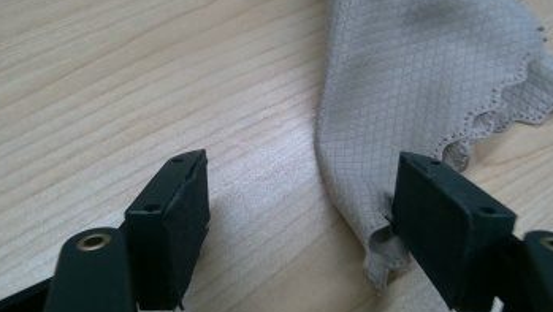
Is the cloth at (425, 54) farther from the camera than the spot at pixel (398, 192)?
Yes.
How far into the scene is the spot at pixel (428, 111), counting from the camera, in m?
0.108 metres.
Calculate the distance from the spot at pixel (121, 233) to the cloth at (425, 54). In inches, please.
4.3 inches.
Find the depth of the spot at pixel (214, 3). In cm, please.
16.0 centimetres.
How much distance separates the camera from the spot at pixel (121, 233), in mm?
64 millimetres.
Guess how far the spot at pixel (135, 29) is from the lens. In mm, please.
150 millimetres.
